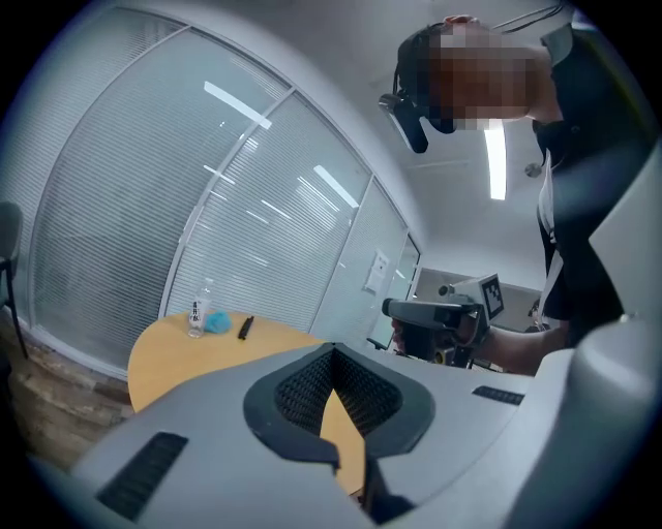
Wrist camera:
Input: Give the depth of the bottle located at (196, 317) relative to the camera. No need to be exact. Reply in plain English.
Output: From where the picture was taken, the bottle located at (196, 317) is about 441 millimetres away.
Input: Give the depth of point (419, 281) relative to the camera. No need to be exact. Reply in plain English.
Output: From where the picture was taken, point (419, 281) is about 3370 millimetres away.
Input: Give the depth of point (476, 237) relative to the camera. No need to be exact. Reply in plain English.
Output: From where the picture was taken, point (476, 237) is about 2344 millimetres away.
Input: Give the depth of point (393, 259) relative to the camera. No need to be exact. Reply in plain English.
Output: From where the picture was taken, point (393, 259) is about 2079 millimetres away.
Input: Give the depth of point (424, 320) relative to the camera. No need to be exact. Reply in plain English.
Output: From where the picture was taken, point (424, 320) is about 168 millimetres away.
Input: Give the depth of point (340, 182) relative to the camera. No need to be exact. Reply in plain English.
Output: From where the picture was taken, point (340, 182) is about 1290 millimetres away.
